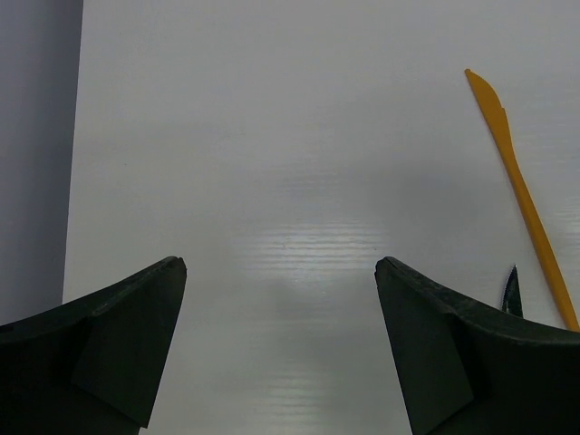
**If you measured from the camera, would the spot at 469,417 or the spot at 367,162 be closer?**
The spot at 469,417, by the look of it.

**How far off is the spot at 469,417 from the spot at 149,199 in millimeters? A rough figure will do.**
254 millimeters or so.

**How far does the spot at 372,51 sit from the spot at 377,410 in millimeters? A rough figure will do.**
I get 249 millimeters.

